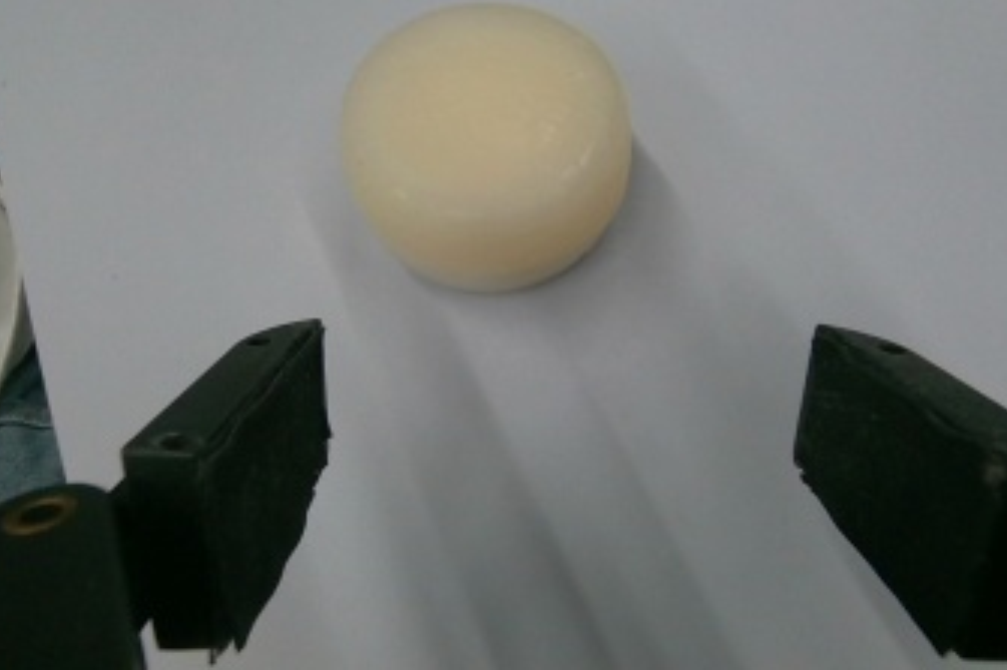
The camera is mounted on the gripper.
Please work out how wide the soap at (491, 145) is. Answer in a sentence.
I'd estimate 6.3 cm.
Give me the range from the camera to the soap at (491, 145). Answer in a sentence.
I'd estimate 13.7 cm.
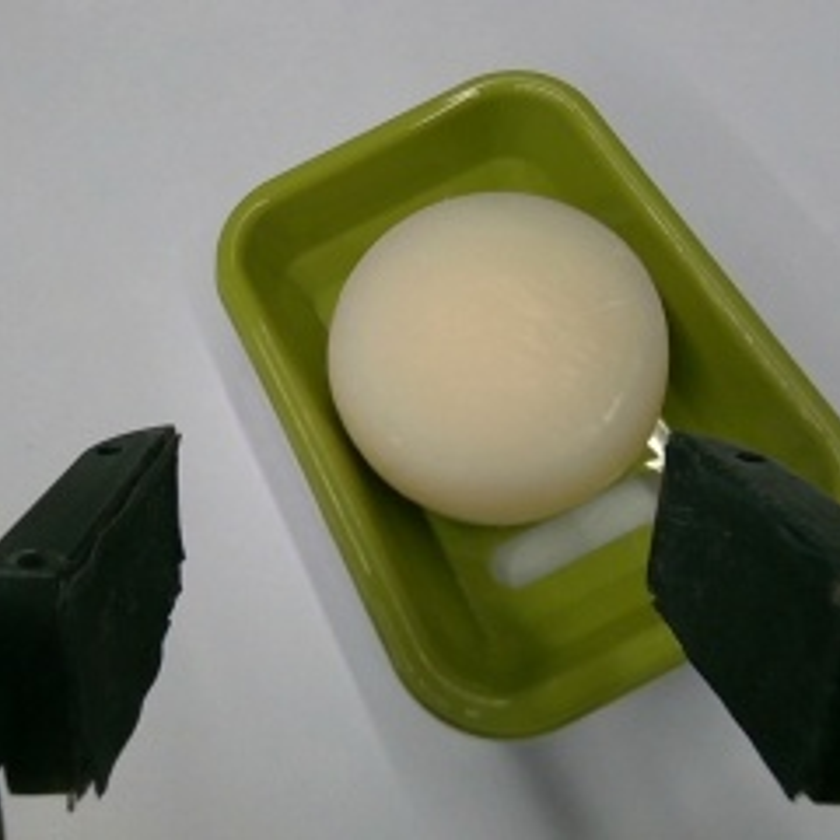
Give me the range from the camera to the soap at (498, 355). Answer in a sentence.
I'd estimate 14.4 cm.
